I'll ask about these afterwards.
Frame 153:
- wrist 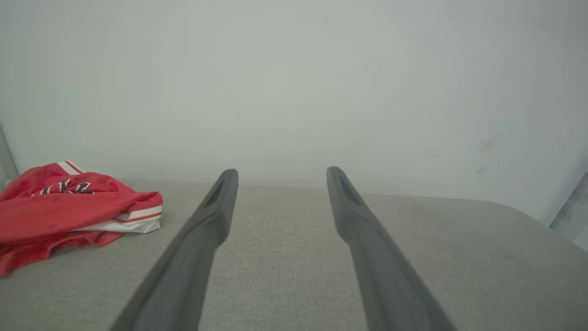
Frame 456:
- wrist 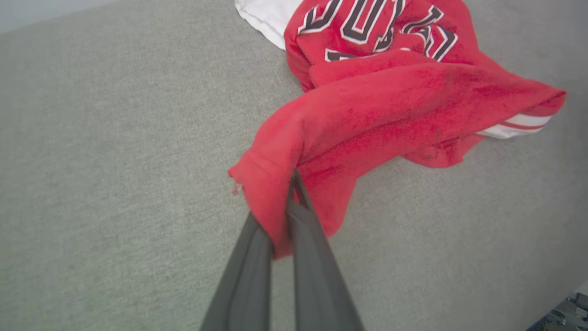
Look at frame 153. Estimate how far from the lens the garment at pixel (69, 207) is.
26.4cm

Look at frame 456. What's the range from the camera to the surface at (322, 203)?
15.6cm

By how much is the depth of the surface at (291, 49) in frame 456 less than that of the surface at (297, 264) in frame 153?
10.0cm

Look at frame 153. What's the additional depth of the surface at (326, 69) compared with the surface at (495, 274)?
24.2cm

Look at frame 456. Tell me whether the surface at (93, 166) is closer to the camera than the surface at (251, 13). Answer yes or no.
yes

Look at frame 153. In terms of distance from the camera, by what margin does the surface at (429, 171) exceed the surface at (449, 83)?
10.2cm

